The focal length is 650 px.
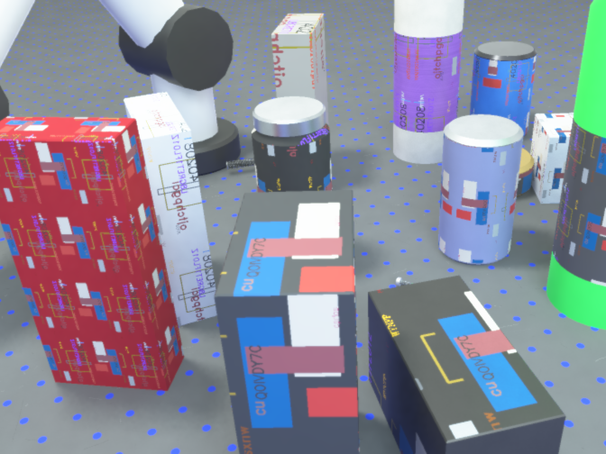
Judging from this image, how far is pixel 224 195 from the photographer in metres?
0.736

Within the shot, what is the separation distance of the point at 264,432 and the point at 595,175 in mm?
293

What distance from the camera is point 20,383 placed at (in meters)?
0.492

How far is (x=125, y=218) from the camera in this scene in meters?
0.401

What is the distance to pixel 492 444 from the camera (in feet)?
1.072

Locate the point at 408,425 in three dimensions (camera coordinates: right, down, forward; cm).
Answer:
(6.2, 11.7, 38.2)

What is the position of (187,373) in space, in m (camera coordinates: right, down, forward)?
(-0.086, 0.109, 0.489)

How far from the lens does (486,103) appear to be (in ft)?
2.612

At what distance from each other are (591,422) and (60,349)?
0.367 m

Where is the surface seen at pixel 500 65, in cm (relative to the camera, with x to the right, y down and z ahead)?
(23.3, -19.1, 76.6)

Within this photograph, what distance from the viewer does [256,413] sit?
31.6cm

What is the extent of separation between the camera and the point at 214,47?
0.738m

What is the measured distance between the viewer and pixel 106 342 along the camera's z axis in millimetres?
459

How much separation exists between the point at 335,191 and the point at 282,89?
337mm

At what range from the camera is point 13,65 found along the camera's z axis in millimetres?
1265

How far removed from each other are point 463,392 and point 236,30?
3.945ft

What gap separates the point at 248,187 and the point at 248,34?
71.7 centimetres

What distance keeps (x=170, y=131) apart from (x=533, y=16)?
1.137 meters
